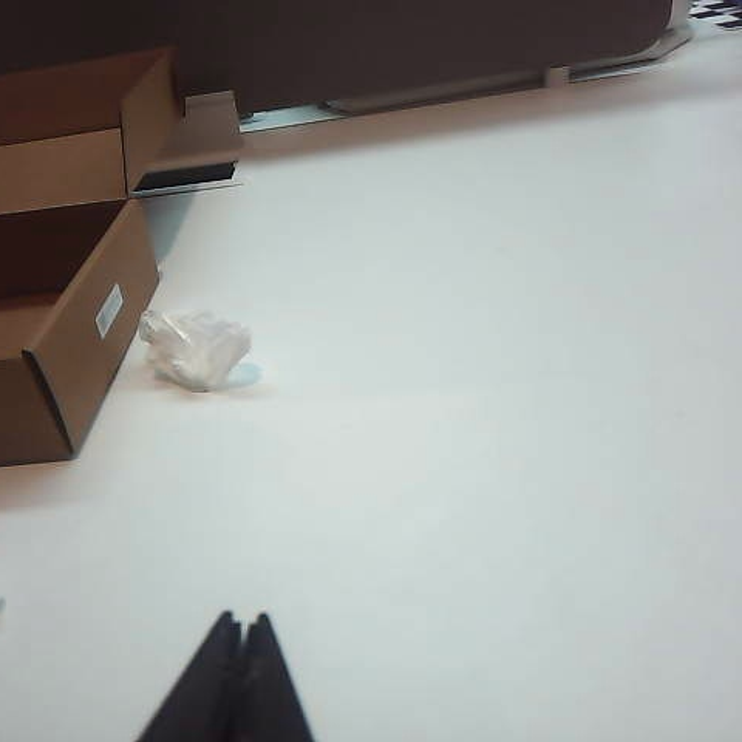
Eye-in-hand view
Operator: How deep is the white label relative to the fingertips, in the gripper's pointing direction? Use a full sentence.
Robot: The remaining forward travel before the fingers are even with the white label is 29.7 centimetres.
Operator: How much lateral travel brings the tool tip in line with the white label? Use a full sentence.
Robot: The sideways correction needed to align the end effector with the white label is 11.1 centimetres left.
